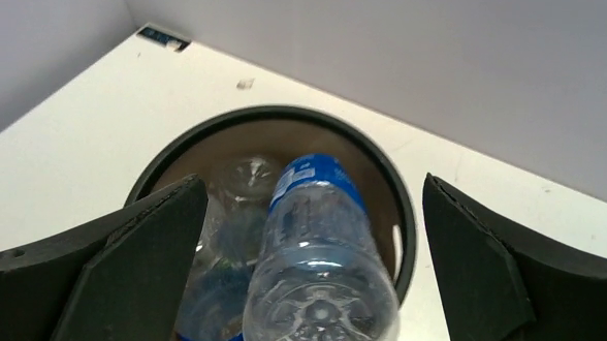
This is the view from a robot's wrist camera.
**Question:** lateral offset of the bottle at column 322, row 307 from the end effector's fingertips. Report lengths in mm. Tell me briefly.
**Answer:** Should be 3 mm to the right.

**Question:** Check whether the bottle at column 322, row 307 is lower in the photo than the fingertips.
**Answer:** Yes.

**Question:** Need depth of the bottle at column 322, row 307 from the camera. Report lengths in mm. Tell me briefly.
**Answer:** Roughly 163 mm.

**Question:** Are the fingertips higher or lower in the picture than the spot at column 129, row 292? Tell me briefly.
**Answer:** In the picture, the fingertips appear higher than the spot at column 129, row 292.

